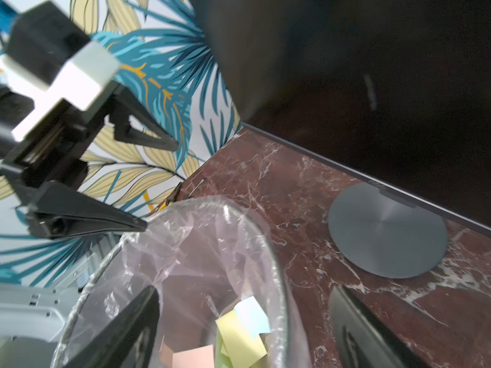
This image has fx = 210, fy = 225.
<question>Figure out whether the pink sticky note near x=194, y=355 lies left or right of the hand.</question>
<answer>I'm going with left.</answer>
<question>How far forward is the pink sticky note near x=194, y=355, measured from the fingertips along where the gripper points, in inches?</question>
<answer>It's 3.4 in.</answer>
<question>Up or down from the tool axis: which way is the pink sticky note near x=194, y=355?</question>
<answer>Go down.</answer>
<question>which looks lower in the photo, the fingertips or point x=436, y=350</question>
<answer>Point x=436, y=350 is lower in the photo.</answer>
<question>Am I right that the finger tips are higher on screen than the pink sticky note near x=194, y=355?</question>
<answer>Yes.</answer>
